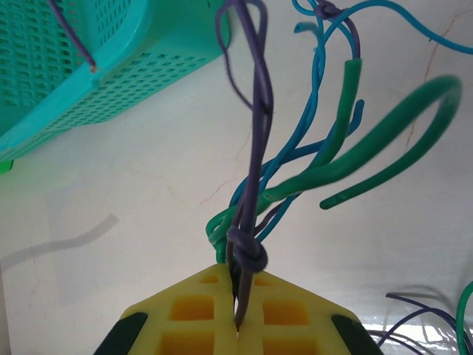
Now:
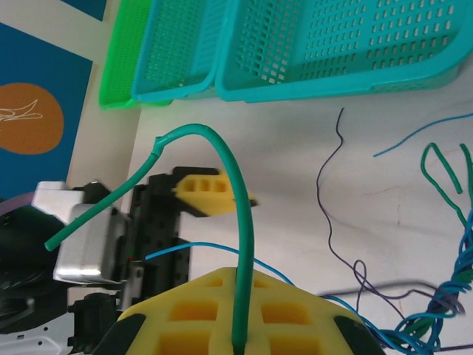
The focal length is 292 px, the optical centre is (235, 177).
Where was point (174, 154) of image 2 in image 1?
[32, 223]
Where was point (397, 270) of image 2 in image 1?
hidden
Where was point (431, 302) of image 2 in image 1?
hidden
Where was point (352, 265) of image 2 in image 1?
hidden
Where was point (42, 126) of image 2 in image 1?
out of view
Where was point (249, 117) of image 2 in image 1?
[80, 155]
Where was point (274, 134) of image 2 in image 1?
[106, 165]
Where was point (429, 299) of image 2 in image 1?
hidden
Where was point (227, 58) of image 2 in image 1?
out of view
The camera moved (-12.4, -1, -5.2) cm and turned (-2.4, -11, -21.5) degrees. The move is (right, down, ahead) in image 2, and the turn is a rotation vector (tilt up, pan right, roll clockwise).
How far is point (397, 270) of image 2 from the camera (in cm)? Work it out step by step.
Same point in image 1: hidden, so can't triangulate
Estimated depth ≈ 27.3 cm
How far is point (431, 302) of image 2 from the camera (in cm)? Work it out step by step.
Same point in image 1: hidden, so can't triangulate
Estimated depth ≈ 24.5 cm
